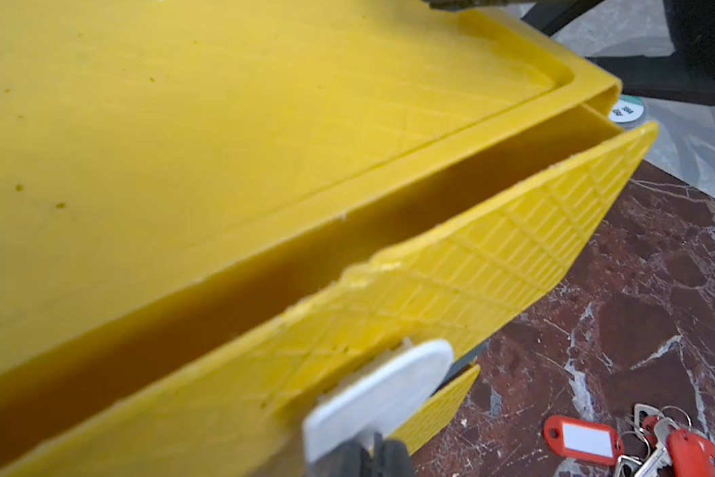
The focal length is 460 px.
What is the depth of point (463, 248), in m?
0.088
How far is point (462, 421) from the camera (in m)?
0.288
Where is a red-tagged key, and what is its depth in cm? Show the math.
Position in the image: (575, 438)
Edges: (543, 432), (622, 448)
Size in the image = √((622 − 543)² + (448 − 432)²) = 81 px
True size ≈ 4.9 cm
Distance = focal length × true size ÷ size in the image = 460 × 4.9 ÷ 81 = 27.8 cm
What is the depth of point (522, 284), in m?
0.120
